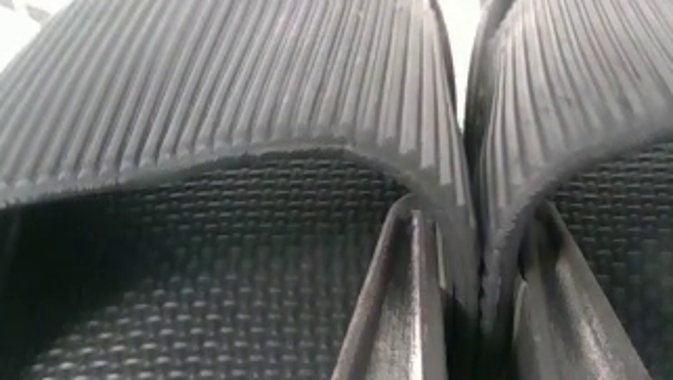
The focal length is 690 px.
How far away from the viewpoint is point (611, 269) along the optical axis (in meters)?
0.102

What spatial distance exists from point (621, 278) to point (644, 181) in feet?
0.059

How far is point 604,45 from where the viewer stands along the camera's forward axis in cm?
8.6

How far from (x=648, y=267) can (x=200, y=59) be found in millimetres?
72

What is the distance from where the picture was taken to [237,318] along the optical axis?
0.344 ft

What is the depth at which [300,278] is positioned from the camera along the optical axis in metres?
0.107

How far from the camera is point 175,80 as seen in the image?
86 mm

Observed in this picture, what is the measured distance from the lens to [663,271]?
102mm

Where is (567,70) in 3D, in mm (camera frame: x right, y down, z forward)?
(29, -15, 85)

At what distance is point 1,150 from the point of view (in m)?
0.084

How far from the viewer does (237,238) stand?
4.46 inches

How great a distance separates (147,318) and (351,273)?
0.103 ft

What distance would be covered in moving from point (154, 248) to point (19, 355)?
0.080 feet

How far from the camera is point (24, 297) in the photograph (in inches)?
4.36

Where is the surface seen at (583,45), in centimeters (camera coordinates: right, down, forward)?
(3.2, -1.9, 8.8)

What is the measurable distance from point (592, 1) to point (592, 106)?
0.096 ft

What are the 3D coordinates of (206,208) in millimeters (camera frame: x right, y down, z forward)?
(-21, 3, 117)

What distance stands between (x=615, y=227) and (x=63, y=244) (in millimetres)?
88
